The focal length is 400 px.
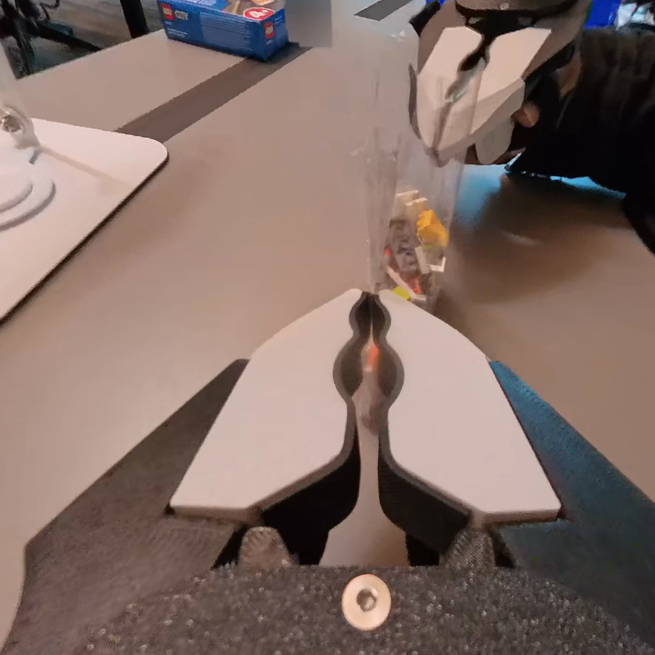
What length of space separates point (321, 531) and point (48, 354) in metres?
0.211

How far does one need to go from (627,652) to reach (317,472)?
46 millimetres

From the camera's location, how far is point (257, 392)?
0.287ft

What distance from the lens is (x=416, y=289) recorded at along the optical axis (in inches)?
6.49

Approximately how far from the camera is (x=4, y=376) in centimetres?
22.1

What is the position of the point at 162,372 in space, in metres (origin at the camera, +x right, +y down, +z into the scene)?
(-0.083, 0.023, 0.223)

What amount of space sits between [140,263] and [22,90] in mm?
297

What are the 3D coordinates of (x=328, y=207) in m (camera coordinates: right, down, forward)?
(0.004, -0.094, 0.317)

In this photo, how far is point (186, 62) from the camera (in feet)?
1.601

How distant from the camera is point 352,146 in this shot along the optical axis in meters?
0.377

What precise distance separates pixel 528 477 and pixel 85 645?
0.210 feet

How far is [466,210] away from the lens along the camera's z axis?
1.040 feet

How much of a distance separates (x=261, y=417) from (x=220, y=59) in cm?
54.9

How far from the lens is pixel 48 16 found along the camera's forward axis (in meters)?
2.683

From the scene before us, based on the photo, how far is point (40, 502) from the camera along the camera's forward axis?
0.183m

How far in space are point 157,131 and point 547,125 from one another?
32.8 cm

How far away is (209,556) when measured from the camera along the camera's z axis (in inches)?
2.35

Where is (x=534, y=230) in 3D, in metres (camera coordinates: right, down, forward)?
(0.166, -0.077, 0.301)
